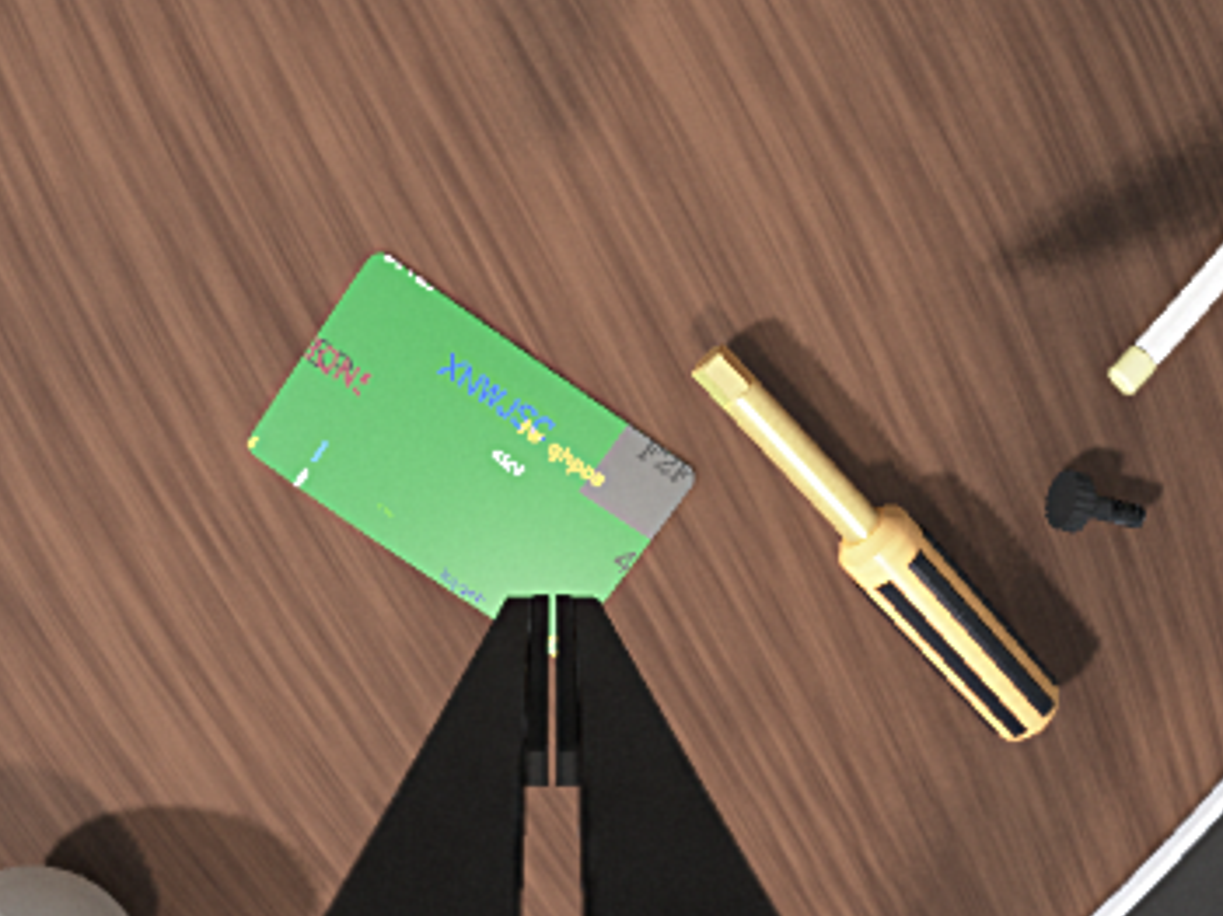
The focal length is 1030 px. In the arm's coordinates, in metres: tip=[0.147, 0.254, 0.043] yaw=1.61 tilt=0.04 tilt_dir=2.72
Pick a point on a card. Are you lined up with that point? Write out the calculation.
Card: at (466, 449)
Going straight down, the gripper lands at: (546, 451)
Offset right in the picture ≈ -0.017 m
Offset up in the picture ≈ 0.000 m
Picture right, in the arm's axes = (cos(yaw), sin(yaw)) = (cos(1.61), sin(1.61)) = (-0.039, 0.999)
Picture up, in the arm's axes = (-sin(yaw), cos(yaw)) = (-0.999, -0.039)
Move = offset right × picture right + offset up × picture up = -0.017 × (-0.039, 0.999) + 0.000 × (-0.999, -0.039) = (0.001, -0.017) m
Goal = tip + move = (0.147, 0.254) + (0.001, -0.017) = (0.148, 0.237) m
Length of the move = √(0.001² + (-0.017)²) = 0.017 m
Lined up (within 0.02 m)? 0.017 < 0.02, so yes
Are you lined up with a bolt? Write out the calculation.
Bolt: at (1077, 505)
Going straight down, the gripper lands at: (546, 451)
Offset right in the picture ≈ 0.122 m
Offset up in the picture ≈ -0.013 m
Picture right, in the arm's axes = (cos(yaw), sin(yaw)) = (cos(1.61), sin(1.61)) = (-0.039, 0.999)
Picture up, in the arm's axes = (-sin(yaw), cos(yaw)) = (-0.999, -0.039)
Move = offset right × picture right + offset up × picture up = 0.122 × (-0.039, 0.999) + (-0.013) × (-0.999, -0.039) = (0.008, 0.122) m
Goal = tip + move = (0.147, 0.254) + (0.008, 0.122) = (0.155, 0.376) m
Length of the move = √(0.008² + 0.122²) = 0.122 m
Lined up (within 0.02 m)? 0.122 ≥ 0.02, so no
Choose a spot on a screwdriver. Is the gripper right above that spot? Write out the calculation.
Screwdriver: at (899, 568)
Going straight down, the gripper lands at: (546, 451)
Offset right in the picture ≈ 0.076 m
Offset up in the picture ≈ -0.023 m
Picture right, in the arm's axes = (cos(yaw), sin(yaw)) = (cos(1.61), sin(1.61)) = (-0.039, 0.999)
Picture up, in the arm's axes = (-sin(yaw), cos(yaw)) = (-0.999, -0.039)
Move = offset right × picture right + offset up × picture up = 0.076 × (-0.039, 0.999) + (-0.023) × (-0.999, -0.039) = (0.020, 0.077) m
Goal = tip + move = (0.147, 0.254) + (0.020, 0.077) = (0.167, 0.331) m
Length of the move = √(0.020² + 0.077²) = 0.080 m
Lined up (within 0.02 m)? 0.080 ≥ 0.02, so no
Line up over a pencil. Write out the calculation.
Pencil: at (1217, 270)
Going straight down, the gripper lands at: (546, 451)
Offset right in the picture ≈ 0.163 m
Offset up in the picture ≈ 0.042 m
Picture right, in the arm's axes = (cos(yaw), sin(yaw)) = (cos(1.61), sin(1.61)) = (-0.039, 0.999)
Picture up, in the arm's axes = (-sin(yaw), cos(yaw)) = (-0.999, -0.039)
Move = offset right × picture right + offset up × picture up = 0.163 × (-0.039, 0.999) + 0.042 × (-0.999, -0.039) = (-0.048, 0.161) m
Goal = tip + move = (0.147, 0.254) + (-0.048, 0.161) = (0.099, 0.415) m
Length of the move = √((-0.048)² + 0.161²) = 0.168 m
Lined up before moving (within 0.02 m)? 0.168 ≥ 0.02, so no
